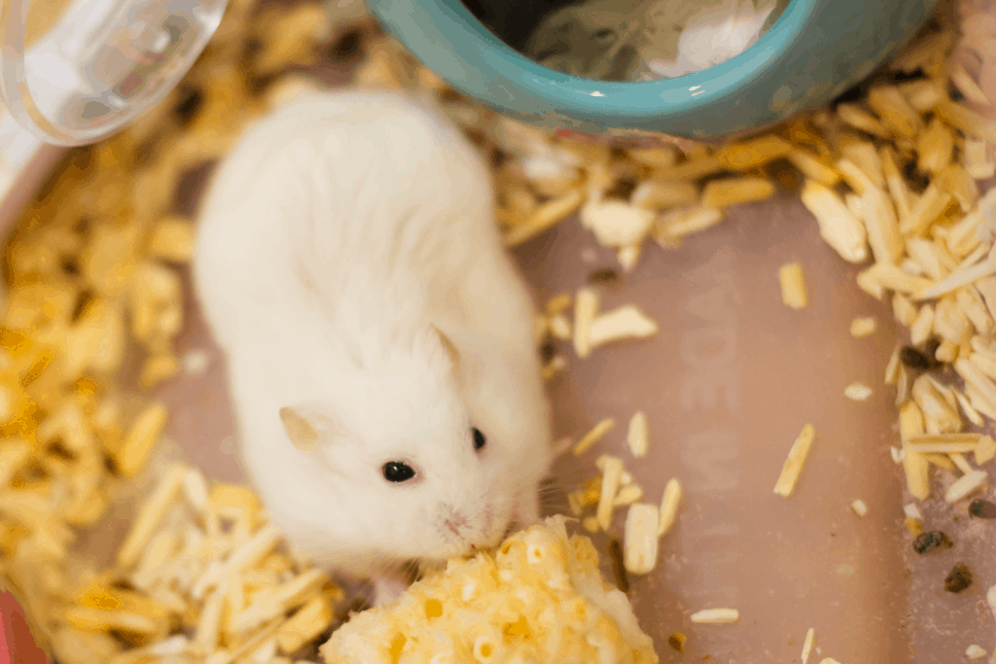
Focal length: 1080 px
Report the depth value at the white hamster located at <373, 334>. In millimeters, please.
171mm

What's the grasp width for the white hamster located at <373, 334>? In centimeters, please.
5cm

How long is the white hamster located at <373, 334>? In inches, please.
3in

